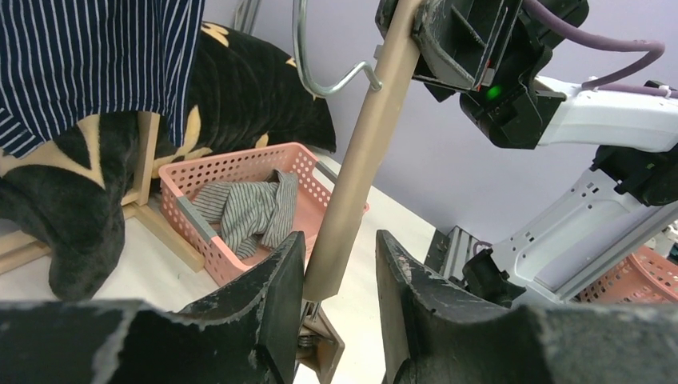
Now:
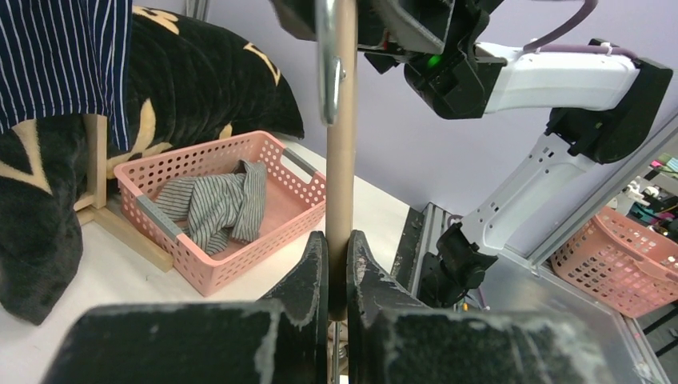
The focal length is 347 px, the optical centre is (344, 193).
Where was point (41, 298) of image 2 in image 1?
[84, 285]
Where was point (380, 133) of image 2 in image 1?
[411, 153]
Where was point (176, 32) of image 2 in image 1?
[226, 44]
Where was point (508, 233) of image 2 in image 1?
[540, 264]
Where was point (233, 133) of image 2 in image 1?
[269, 143]
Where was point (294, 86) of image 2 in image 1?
[330, 102]
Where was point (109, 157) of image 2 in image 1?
[156, 157]
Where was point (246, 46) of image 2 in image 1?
[288, 61]
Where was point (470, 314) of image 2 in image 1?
on the gripper
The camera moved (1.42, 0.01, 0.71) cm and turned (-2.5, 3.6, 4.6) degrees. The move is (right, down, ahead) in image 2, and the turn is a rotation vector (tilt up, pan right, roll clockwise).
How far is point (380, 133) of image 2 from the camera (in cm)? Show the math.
Same point in image 1: (411, 153)
Lens distortion: small
With the camera's turn undone = (411, 153) rotated by (2.5, -3.6, -4.6) degrees = (385, 134)
Disparity in x = 385 - 380 = 5 px, too small to triangulate
Depth by eye ≈ 84.9 cm
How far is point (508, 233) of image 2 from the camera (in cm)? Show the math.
Same point in image 1: (540, 264)
Lens distortion: small
With the camera's turn undone = (540, 264) rotated by (2.5, -3.6, -4.6) degrees = (515, 232)
Disparity in x = 515 - 508 = 7 px, too small to triangulate
Depth by eye ≈ 52.1 cm
